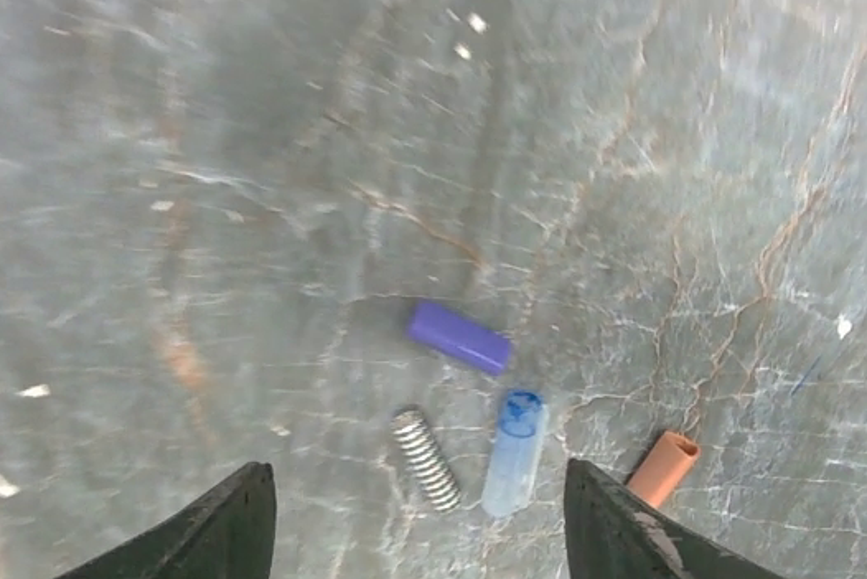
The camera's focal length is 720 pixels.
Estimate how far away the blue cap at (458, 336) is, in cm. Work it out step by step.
Real size ≈ 3.1 cm
Edges: (413, 316), (509, 359)
Apparent size = √((509 − 413)² + (359 − 316)²) = 105 px
Distance = focal length × real size ÷ apparent size = 720 × 3.1 ÷ 105 = 21.3 cm
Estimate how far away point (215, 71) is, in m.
0.19
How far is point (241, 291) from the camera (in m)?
0.22
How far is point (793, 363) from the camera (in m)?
0.21
